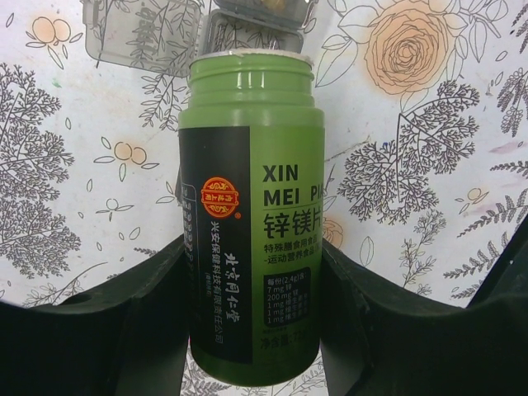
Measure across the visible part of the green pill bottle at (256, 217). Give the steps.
True size ≈ 4.4 cm
Edges: (183, 217), (322, 217)
Size in the image = 322 − 183 = 139 px
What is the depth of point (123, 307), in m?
0.067
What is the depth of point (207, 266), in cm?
9.8
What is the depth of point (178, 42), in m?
0.145
